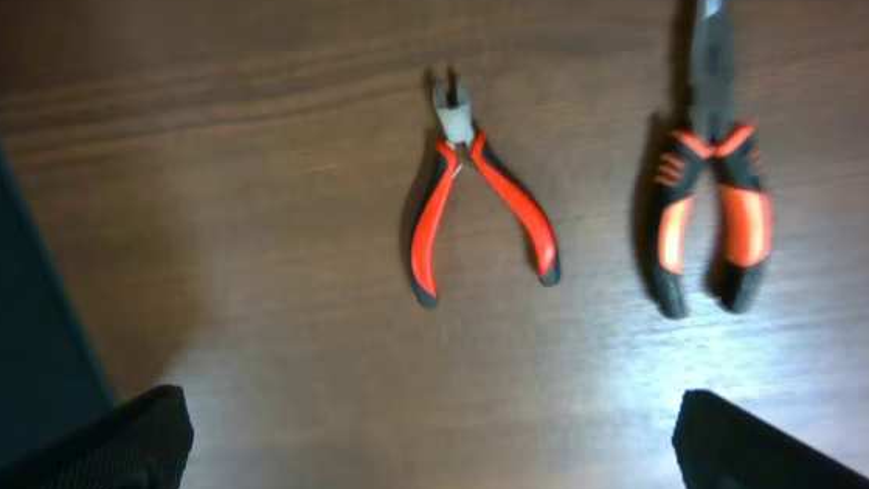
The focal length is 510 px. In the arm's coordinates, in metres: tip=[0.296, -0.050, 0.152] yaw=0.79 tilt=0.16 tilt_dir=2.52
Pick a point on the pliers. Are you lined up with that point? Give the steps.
Pliers: at (452, 100)
Where the gripper would land: (441, 220)
Gap right in the picture ≈ 0.004 m
Gap up in the picture ≈ 0.055 m
Picture right, in the arm's axes = (cos(yaw), sin(yaw)) = (cos(0.79), sin(0.79)) = (0.704, 0.710)
Picture up, in the arm's axes = (-sin(yaw), cos(yaw)) = (-0.710, 0.704)
Move = gap right * picture right + gap up * picture up = 0.004 * (0.704, 0.710) + 0.055 * (-0.710, 0.704) = (-0.036, 0.042) m
New position = tip + move = (0.296, -0.050) + (-0.036, 0.042) = (0.260, -0.008) m
Distance to move = sqrt((-0.036)^2 + 0.042^2) = 0.055 m
Lined up (within 0.02 m)? 0.055 >= 0.02, so no
